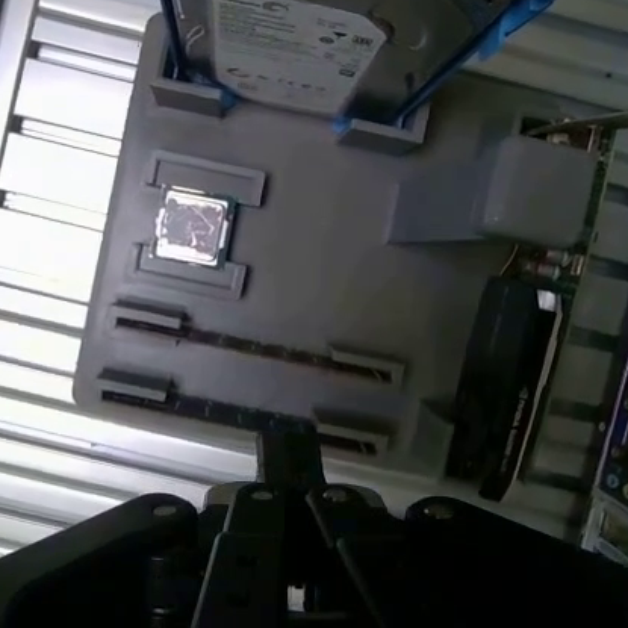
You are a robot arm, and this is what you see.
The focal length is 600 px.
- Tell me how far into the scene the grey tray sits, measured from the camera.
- about 0.307m
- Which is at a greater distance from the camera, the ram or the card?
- the ram
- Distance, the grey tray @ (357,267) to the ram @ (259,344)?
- about 0.064m
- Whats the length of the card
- about 0.087m
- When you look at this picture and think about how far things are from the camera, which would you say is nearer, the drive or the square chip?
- the drive
